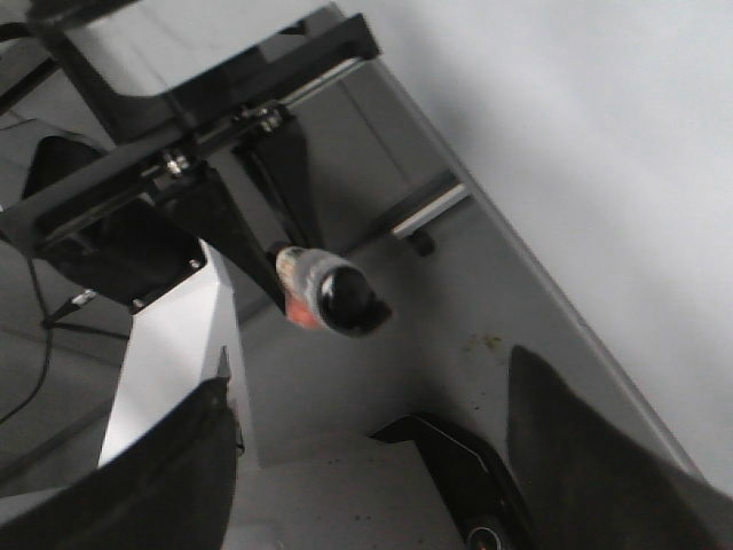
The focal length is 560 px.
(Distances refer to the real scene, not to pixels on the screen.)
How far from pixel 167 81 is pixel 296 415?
44.51 inches

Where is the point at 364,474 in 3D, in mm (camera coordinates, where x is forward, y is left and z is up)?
(731, -2, -275)

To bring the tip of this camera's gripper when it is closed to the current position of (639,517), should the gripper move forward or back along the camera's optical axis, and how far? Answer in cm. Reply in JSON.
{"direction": "back", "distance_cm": 5.2}

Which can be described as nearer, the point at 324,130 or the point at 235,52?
the point at 235,52

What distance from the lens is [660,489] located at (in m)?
0.070

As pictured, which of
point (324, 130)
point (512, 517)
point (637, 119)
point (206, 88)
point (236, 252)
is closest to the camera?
point (206, 88)

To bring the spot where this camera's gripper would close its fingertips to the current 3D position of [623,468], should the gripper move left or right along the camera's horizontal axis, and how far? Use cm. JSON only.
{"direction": "right", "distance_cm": 3.2}

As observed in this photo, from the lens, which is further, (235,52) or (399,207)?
(399,207)

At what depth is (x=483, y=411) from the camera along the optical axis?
103.3cm

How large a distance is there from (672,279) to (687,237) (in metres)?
0.032

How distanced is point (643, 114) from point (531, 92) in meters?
0.105

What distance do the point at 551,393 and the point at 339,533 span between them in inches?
23.23

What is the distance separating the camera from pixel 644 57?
33.7cm

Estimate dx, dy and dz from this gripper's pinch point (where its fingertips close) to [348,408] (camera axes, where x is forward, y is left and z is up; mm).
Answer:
(1043, 32, -269)

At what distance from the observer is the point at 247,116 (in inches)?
8.13

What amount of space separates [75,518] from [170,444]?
0.061 ft

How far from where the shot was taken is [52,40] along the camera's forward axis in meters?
0.157

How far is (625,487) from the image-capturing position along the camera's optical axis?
71mm

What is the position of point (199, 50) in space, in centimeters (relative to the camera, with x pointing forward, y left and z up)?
(14.2, 4.1, 5.3)

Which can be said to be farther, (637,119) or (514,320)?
(514,320)

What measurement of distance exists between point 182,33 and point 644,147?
0.309m

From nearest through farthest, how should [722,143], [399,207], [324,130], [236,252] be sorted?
1. [236,252]
2. [722,143]
3. [324,130]
4. [399,207]

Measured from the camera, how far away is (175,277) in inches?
20.98

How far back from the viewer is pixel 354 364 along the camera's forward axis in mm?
1204

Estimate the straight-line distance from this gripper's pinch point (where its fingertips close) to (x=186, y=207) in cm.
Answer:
11.9

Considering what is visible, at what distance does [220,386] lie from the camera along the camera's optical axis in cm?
11.0

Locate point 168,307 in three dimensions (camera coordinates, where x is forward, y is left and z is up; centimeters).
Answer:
(53.7, 18.4, -4.3)
